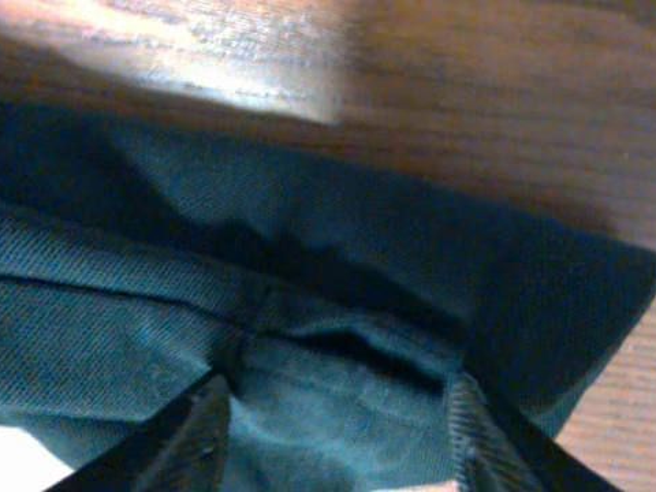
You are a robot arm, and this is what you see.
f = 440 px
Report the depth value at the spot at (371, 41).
3.7 in.
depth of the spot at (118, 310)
3.6 in.
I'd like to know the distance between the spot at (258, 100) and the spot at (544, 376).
3.4 in.
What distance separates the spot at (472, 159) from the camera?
4.1 in.
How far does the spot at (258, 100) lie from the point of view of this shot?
4.0 in.
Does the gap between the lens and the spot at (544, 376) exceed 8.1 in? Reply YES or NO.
NO.
